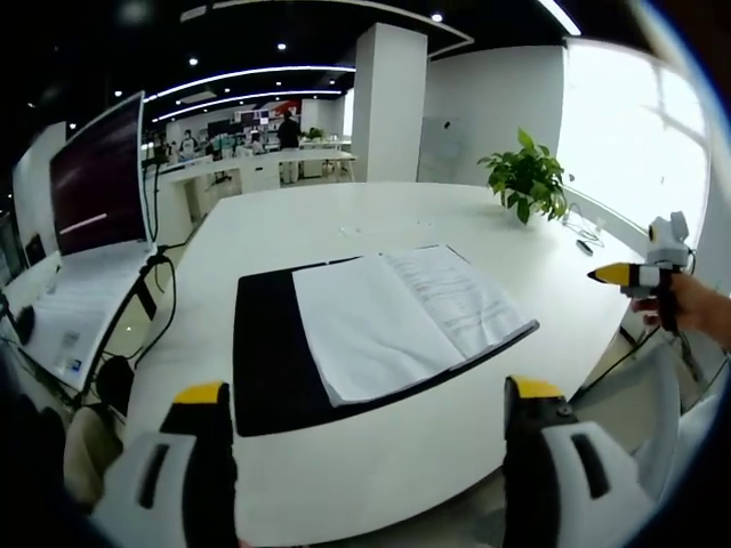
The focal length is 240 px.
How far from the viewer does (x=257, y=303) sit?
378 mm

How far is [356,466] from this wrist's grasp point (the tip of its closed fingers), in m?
0.150

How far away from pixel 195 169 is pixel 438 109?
354.3 centimetres

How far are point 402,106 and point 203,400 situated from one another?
10.457 ft

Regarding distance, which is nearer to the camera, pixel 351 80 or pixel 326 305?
pixel 326 305

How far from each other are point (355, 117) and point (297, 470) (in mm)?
3395

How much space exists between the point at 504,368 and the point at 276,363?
1.027 feet

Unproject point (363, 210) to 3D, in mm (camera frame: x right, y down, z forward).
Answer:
(-14, -211, 782)

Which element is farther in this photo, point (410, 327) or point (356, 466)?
point (410, 327)

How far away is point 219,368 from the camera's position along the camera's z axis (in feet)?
0.860

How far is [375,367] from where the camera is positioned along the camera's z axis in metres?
0.286

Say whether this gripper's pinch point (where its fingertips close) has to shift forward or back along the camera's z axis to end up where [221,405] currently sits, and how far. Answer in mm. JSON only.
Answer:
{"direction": "back", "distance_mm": 41}

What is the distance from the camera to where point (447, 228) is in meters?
0.692

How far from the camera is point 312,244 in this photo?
1.842 feet

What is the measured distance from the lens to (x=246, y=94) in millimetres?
4577

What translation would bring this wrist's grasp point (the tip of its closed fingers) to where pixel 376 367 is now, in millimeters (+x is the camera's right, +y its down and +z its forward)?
(7, 58, 170)

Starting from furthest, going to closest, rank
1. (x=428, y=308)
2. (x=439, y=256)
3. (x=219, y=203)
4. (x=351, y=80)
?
(x=351, y=80) → (x=219, y=203) → (x=439, y=256) → (x=428, y=308)

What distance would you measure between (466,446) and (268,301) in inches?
14.22

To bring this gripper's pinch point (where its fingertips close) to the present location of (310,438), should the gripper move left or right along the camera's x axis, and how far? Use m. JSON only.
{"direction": "left", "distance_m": 0.065}

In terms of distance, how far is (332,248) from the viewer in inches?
21.62

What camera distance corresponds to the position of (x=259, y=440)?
19.4cm

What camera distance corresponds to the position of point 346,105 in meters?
5.572

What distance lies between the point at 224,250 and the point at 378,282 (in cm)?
39.9

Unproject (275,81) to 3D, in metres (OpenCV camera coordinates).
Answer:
(-2.432, -5.082, 4.472)

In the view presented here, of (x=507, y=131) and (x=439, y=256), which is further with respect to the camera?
(x=507, y=131)

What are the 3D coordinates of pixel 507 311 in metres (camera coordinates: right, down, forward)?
(0.245, 0.065, 0.368)

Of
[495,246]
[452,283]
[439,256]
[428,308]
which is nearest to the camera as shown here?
[428,308]
